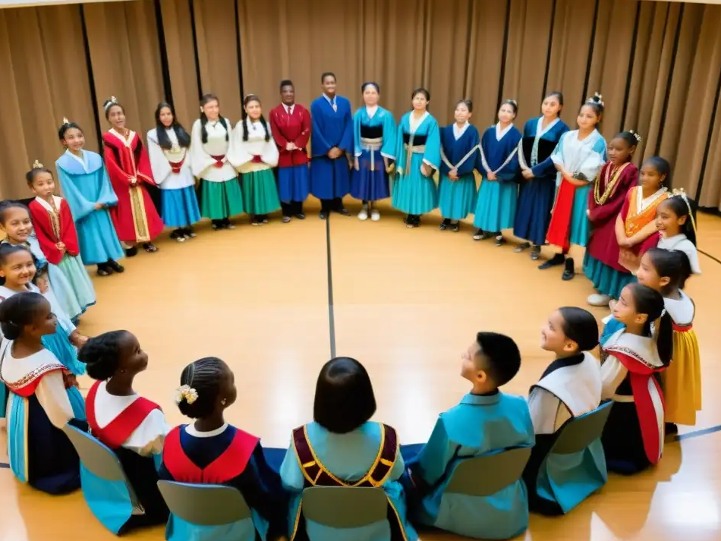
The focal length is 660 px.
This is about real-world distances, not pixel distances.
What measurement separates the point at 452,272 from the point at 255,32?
150 inches

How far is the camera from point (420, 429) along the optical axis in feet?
10.1

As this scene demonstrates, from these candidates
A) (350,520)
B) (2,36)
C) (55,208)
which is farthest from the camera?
(2,36)

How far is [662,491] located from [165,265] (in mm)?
3494

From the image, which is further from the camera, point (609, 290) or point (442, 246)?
point (442, 246)

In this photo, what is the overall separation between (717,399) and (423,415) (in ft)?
4.75

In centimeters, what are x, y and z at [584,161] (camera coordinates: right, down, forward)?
(143, -70, 426)

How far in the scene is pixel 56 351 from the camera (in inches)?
123

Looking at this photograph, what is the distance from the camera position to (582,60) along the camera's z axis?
6690 millimetres

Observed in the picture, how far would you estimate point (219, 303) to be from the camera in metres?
4.22

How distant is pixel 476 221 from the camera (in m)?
5.16

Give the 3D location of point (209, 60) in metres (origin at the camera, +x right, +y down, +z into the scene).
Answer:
(-1.60, -2.21, 6.94)

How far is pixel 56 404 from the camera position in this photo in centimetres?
242

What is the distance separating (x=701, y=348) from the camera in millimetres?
3714

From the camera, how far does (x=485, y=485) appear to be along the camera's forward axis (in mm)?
2288

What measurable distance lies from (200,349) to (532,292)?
216 centimetres

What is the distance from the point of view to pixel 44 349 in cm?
246

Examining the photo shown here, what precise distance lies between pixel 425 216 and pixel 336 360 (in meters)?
3.96

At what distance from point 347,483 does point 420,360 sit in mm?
1554

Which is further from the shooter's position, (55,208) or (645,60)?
(645,60)

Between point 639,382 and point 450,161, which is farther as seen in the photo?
point 450,161

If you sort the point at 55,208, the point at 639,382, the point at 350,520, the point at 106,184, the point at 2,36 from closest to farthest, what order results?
1. the point at 350,520
2. the point at 639,382
3. the point at 55,208
4. the point at 106,184
5. the point at 2,36

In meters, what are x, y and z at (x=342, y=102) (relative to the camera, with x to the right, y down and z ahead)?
(-0.15, -1.38, 5.44)
